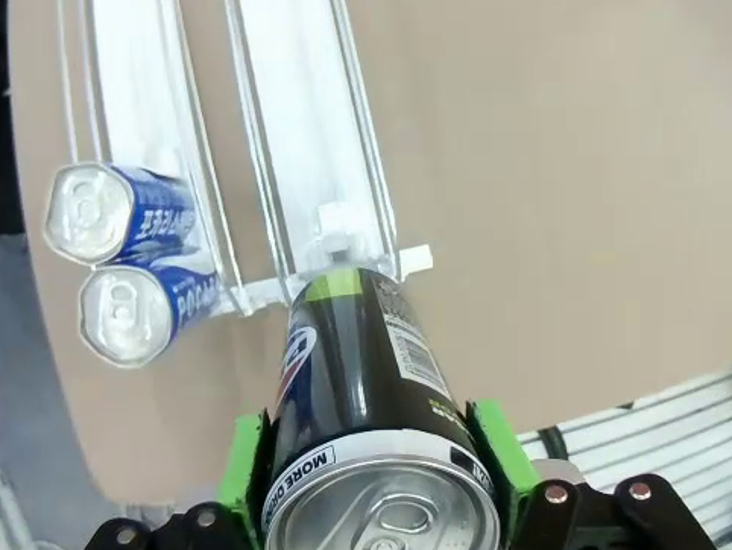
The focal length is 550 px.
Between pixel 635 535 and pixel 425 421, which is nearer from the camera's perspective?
pixel 635 535

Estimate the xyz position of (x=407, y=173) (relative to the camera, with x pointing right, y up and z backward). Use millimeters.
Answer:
(31, 74, -396)

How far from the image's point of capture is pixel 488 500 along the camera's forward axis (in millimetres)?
111

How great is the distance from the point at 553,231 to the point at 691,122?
0.172 m

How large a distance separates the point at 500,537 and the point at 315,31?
35.9 cm

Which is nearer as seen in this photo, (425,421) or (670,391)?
(425,421)

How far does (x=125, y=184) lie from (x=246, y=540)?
7.57 inches

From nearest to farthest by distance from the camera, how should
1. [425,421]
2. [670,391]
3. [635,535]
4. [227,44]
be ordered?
[635,535], [425,421], [227,44], [670,391]

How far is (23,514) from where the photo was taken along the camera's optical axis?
1.318 m

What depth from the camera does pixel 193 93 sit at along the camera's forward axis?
1.226 feet

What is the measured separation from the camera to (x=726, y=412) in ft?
1.937

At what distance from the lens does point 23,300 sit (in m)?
1.272

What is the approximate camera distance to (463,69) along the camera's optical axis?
0.392 meters

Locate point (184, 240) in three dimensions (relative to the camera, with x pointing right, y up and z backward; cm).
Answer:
(-12.5, 2.4, -36.3)

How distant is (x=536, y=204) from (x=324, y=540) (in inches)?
13.51

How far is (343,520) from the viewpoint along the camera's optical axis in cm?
11.3

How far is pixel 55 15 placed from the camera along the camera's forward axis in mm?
361

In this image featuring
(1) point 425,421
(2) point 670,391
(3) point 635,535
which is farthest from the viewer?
(2) point 670,391

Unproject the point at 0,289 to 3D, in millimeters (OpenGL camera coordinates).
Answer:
(-991, -37, -1265)

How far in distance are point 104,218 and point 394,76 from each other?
23.8 cm

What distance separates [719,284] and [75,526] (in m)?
1.645

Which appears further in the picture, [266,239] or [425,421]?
[266,239]

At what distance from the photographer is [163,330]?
253 mm
